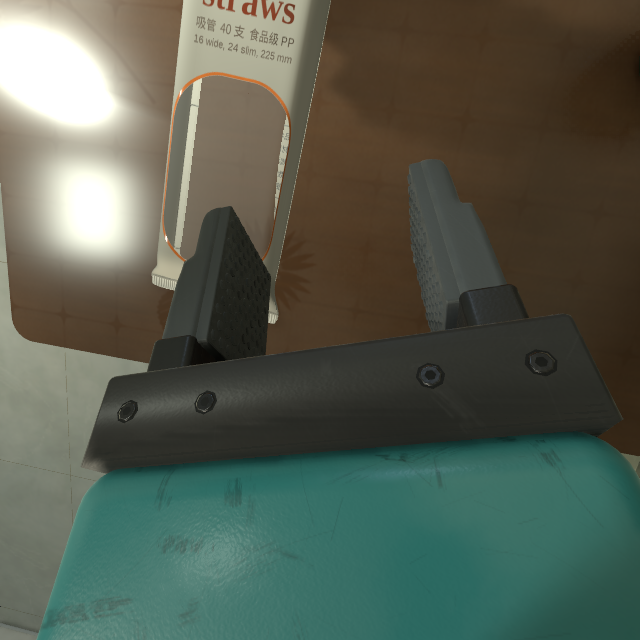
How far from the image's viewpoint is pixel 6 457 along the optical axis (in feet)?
4.62

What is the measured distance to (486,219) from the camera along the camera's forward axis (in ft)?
0.94

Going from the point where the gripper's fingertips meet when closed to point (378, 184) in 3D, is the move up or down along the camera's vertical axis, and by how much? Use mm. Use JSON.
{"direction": "up", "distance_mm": 78}

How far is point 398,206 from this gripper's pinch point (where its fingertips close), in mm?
186

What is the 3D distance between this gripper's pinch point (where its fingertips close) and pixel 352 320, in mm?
197

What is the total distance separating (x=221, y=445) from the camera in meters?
0.07

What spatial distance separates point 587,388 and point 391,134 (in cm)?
27.5

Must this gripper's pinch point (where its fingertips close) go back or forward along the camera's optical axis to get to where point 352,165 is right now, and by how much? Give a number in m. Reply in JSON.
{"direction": "forward", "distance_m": 0.162}

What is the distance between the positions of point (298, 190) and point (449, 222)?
0.23 m

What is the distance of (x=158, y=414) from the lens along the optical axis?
0.235 feet

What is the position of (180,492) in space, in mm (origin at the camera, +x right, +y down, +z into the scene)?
(-24, 30, 61)

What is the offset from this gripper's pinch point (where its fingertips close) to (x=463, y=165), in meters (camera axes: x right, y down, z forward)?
(0.109, -0.089, 0.152)

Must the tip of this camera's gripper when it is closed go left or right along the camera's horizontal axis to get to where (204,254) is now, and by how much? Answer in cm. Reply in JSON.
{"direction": "left", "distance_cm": 3.7}

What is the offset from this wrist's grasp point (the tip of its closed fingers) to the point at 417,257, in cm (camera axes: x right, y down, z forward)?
(2.9, 1.2, -0.8)

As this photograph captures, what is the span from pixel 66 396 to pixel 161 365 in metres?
1.53

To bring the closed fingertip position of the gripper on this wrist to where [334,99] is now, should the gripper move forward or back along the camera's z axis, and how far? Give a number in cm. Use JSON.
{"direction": "forward", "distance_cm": 15.2}

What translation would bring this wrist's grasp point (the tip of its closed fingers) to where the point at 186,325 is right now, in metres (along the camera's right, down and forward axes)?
(-0.037, 0.034, -0.036)

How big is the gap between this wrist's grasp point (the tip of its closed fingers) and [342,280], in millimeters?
186

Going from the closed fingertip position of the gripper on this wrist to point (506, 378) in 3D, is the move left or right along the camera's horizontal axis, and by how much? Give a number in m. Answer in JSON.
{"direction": "right", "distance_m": 0.028}

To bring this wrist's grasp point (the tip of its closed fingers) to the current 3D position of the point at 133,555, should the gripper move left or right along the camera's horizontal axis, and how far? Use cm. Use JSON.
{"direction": "left", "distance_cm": 3.3}
